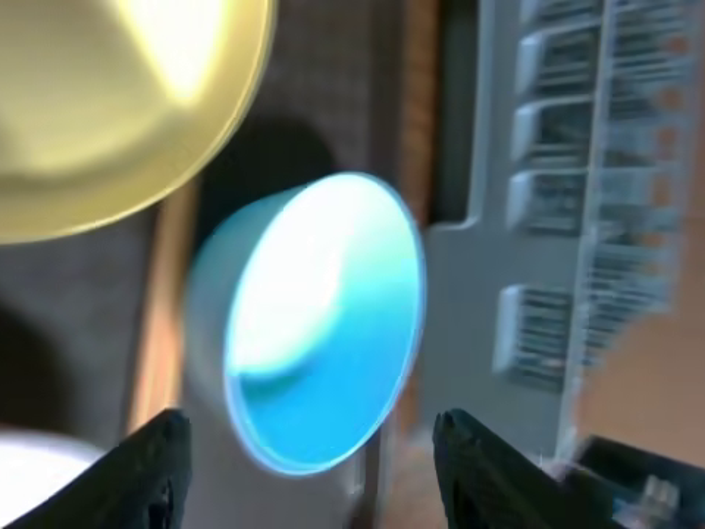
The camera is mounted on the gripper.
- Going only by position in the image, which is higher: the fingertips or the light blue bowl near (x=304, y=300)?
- the light blue bowl near (x=304, y=300)
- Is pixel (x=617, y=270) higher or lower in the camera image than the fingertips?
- higher
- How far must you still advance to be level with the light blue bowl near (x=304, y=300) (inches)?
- 5.5 in
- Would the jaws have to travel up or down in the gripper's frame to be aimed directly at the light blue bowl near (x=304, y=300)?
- down
